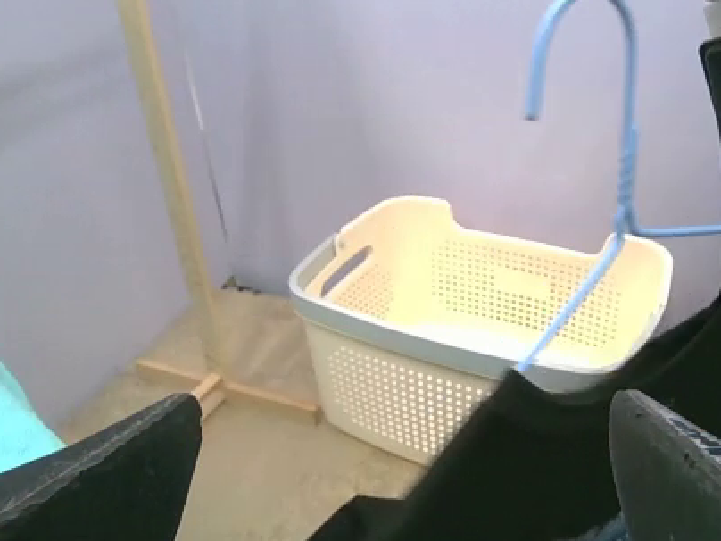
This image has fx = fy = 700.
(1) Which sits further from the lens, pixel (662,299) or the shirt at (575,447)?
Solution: pixel (662,299)
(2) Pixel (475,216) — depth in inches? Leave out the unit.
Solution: 36.5
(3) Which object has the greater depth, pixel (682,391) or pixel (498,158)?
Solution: pixel (498,158)
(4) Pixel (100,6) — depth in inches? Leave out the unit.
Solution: 34.3
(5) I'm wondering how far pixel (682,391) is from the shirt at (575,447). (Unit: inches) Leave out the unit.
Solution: 3.5
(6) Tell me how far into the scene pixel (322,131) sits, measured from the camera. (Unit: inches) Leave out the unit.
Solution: 38.1
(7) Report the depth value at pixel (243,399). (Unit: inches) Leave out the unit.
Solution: 34.4
